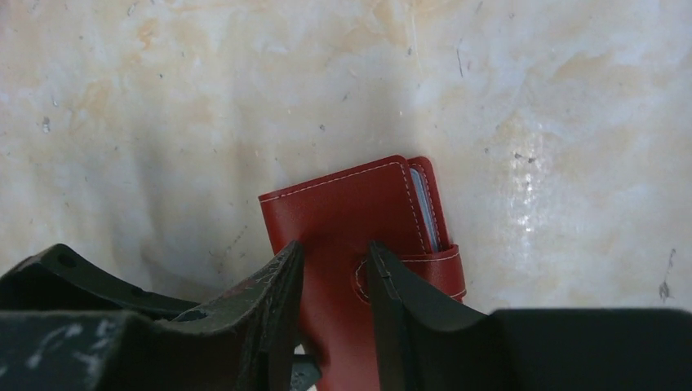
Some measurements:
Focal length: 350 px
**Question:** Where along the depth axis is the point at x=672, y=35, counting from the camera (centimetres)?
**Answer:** 13.0cm

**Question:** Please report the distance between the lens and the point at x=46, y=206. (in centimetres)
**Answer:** 20.9cm

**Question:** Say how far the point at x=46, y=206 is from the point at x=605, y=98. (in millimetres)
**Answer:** 295mm

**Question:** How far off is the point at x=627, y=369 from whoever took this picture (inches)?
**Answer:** 1.2in

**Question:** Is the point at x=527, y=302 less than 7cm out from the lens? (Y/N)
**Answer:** N

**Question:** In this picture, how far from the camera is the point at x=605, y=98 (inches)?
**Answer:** 5.4in

